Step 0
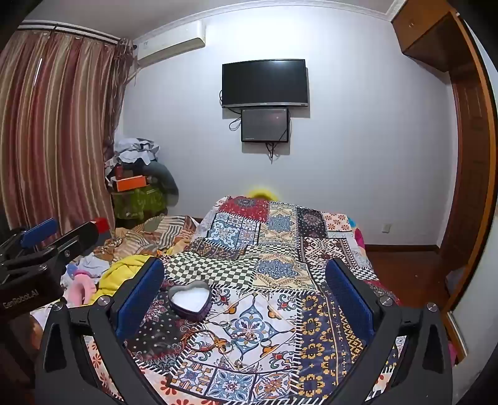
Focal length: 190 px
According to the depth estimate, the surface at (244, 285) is 44 centimeters from the camera.
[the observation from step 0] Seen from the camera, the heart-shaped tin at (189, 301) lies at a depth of 38 centimeters.
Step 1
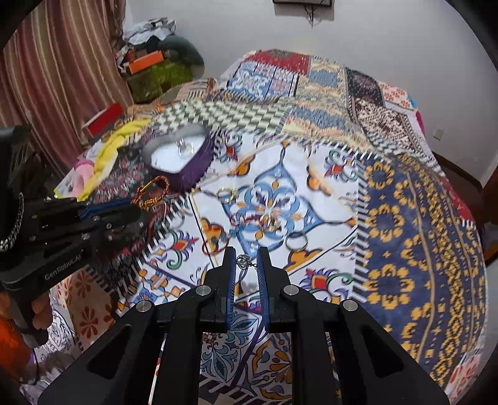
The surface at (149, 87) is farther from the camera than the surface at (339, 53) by 35 centimeters.
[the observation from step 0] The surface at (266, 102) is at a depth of 140 centimeters.
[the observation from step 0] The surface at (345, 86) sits 124 centimeters from the camera.
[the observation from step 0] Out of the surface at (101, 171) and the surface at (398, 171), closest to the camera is the surface at (398, 171).
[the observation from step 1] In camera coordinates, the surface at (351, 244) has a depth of 15 centimeters.
